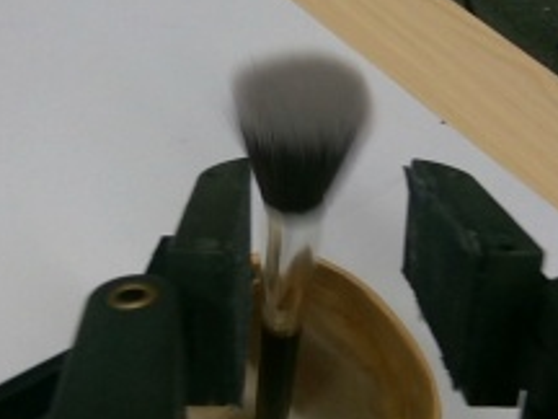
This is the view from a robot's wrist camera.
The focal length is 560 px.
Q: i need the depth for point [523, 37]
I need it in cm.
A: Close to 121.8 centimetres.
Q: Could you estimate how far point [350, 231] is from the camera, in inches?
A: About 10.0 inches from the camera.
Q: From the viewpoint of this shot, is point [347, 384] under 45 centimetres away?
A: Yep.
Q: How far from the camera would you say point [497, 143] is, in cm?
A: The depth is 30.4 centimetres.
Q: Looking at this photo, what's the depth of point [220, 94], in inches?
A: Point [220, 94] sits about 11.1 inches away.
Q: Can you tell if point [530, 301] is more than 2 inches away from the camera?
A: Yep.
